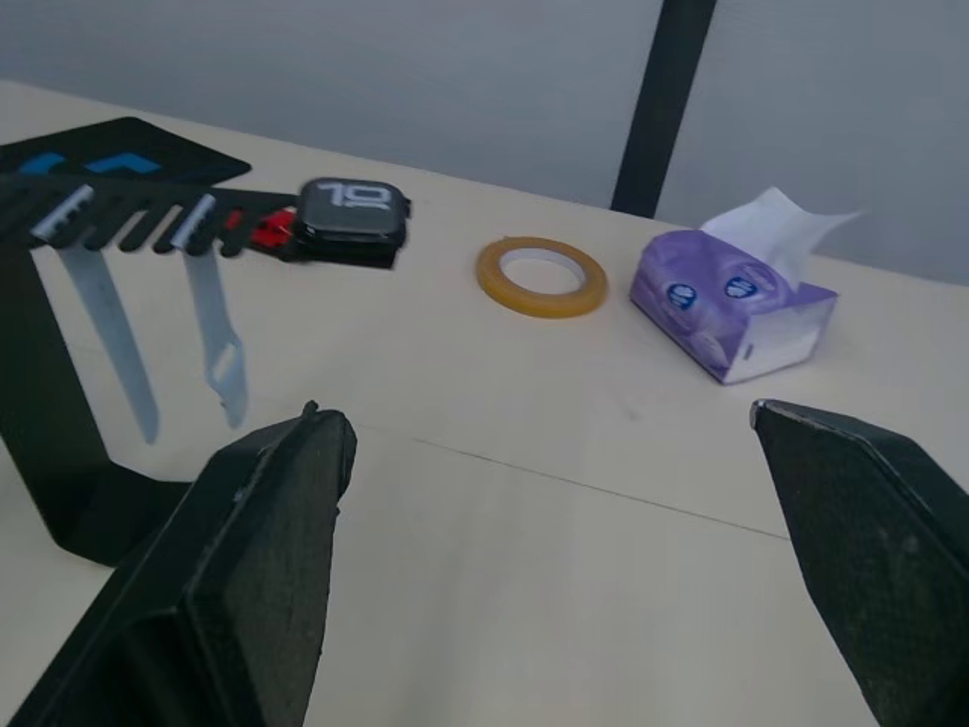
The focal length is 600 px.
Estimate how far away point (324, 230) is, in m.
0.175
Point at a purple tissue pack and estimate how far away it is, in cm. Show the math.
Location: (718, 302)
Opposite edges: (637, 272), (811, 353)
Apparent size = sqrt((811 - 637)^2 + (353 - 272)^2) = 192 px
True size: about 15.2 cm
Distance from the camera = focal length * true size / apparent size = 600 * 15.2 / 192 = 47.5 cm
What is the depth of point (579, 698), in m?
0.257
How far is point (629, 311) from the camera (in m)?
0.509
